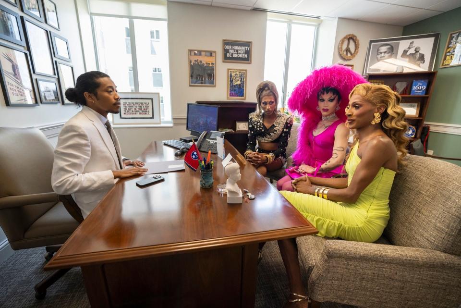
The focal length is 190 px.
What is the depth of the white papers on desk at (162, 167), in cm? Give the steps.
Edge pixels: (144, 167), (184, 164)
Physical span ≈ 29.3 cm
Span in the image = √((184 - 144)² + (167 - 164)²) = 40 px
Depth = focal length × physical span / span in the image = 190 × 29.3 / 40 = 139.2 cm
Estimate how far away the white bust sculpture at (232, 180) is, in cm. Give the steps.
Edge pixels: (231, 161), (235, 203)
Physical span ≈ 19.6 cm
Span in the image = √((235 - 231)² + (203 - 161)²) = 42 px
Depth = focal length × physical span / span in the image = 190 × 19.6 / 42 = 88.7 cm
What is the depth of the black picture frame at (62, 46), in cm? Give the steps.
Edge pixels: (50, 31), (71, 61)
Physical span ≈ 41.9 cm
Span in the image = √((71 - 50)² + (61 - 31)²) = 37 px
Depth = focal length × physical span / span in the image = 190 × 41.9 / 37 = 215.2 cm
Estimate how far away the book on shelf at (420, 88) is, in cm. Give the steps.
Edge pixels: (411, 87), (427, 87)
Physical span ≈ 26.2 cm
Span in the image = 427 - 411 = 16 px
Depth = focal length × physical span / span in the image = 190 × 26.2 / 16 = 311.1 cm
